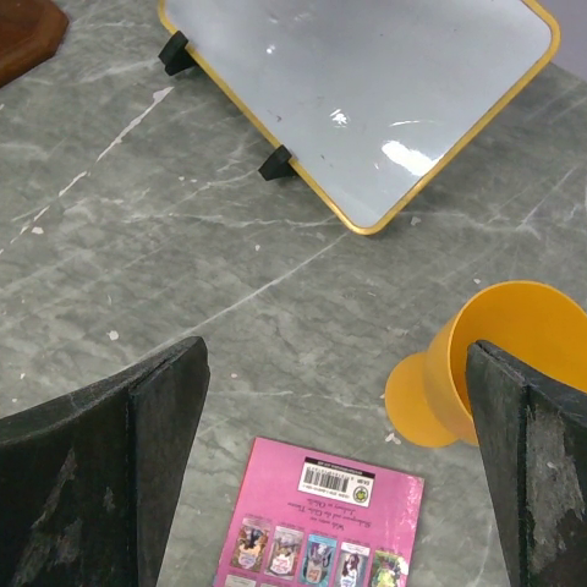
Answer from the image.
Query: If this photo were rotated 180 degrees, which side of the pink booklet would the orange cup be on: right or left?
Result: left
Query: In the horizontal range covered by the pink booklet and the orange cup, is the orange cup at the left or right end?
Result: right
